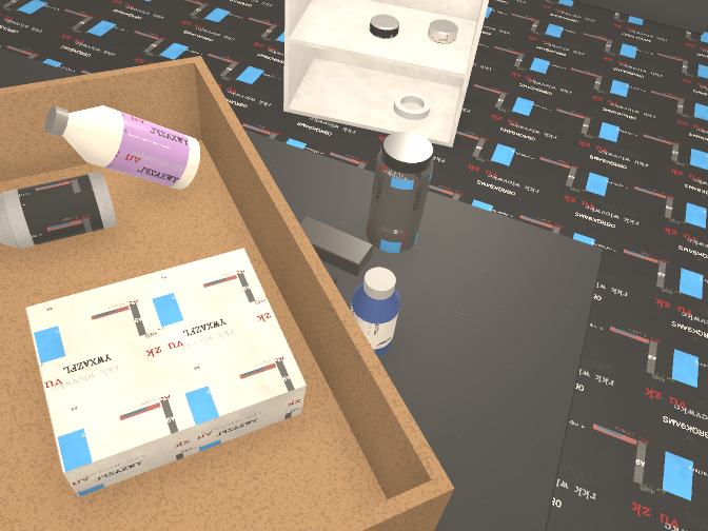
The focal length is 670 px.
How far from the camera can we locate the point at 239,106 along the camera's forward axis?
80.84 inches

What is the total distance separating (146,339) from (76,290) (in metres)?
0.165

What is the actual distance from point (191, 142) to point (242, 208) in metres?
0.102

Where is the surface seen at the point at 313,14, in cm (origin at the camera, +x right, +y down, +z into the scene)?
(-12.1, -74.7, 197.8)

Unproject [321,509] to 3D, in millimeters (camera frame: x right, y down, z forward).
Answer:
(-28, 211, 574)

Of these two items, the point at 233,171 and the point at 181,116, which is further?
the point at 181,116

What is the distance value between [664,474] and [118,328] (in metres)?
1.188

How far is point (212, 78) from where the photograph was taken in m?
0.789

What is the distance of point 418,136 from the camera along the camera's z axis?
0.719 metres

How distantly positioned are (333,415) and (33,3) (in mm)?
2307

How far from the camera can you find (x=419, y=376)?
26.68 inches

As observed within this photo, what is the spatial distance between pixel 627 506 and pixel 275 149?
98.0 centimetres

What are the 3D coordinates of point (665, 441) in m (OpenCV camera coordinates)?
(0.655, 0.372, 1.401)

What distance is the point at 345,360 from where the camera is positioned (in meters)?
0.586

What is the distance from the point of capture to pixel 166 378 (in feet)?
1.879

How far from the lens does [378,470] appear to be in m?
0.584

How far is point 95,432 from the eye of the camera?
21.14 inches

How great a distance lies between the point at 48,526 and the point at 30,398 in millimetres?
127

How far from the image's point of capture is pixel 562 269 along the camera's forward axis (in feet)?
2.618
